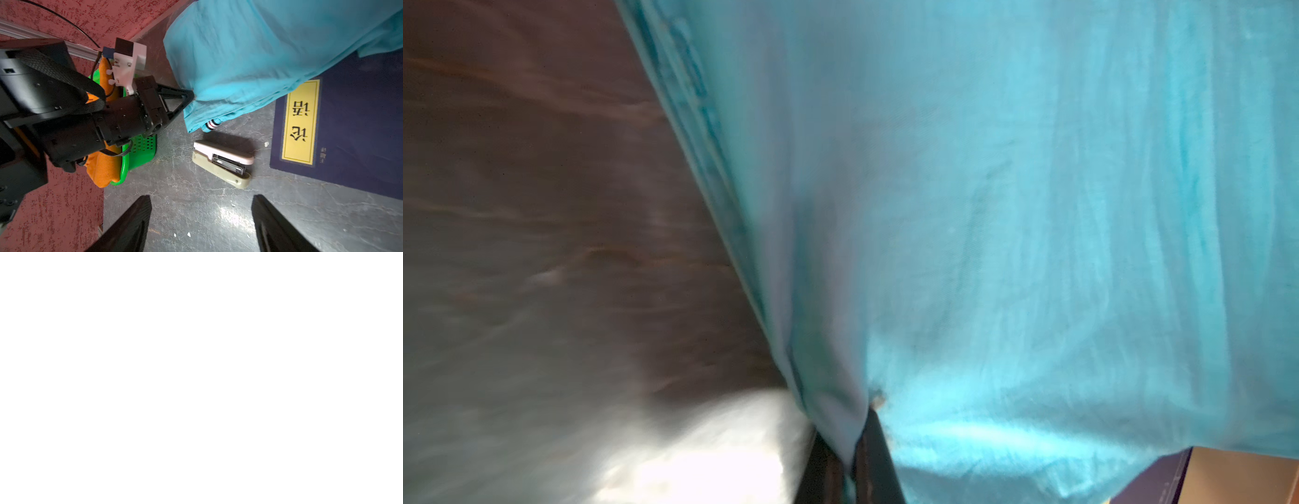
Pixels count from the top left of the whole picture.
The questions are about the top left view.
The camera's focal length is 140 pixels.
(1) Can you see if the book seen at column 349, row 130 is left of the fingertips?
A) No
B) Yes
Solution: A
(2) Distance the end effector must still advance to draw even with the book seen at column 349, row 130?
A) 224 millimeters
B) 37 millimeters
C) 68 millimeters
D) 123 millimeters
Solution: C
